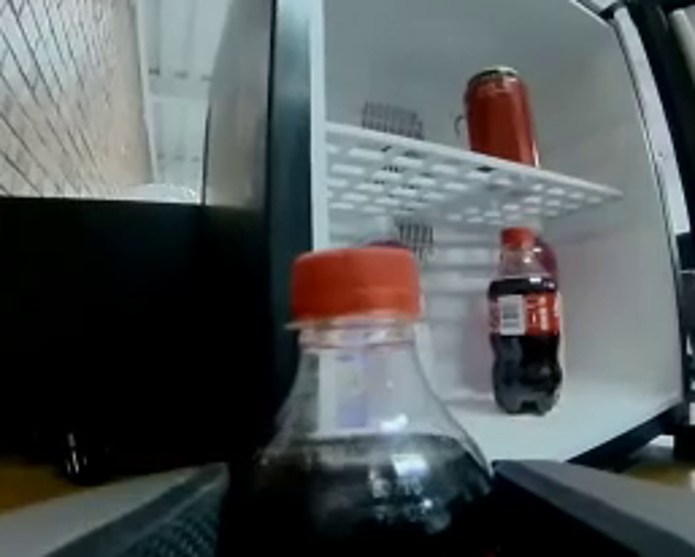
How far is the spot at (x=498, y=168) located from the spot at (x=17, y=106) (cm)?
88.9
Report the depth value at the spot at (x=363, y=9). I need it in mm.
352
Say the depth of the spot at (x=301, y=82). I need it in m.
0.187
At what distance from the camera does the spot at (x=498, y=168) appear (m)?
0.299
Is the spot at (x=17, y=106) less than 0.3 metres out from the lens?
Nope.
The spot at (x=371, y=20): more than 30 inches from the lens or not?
Nope.
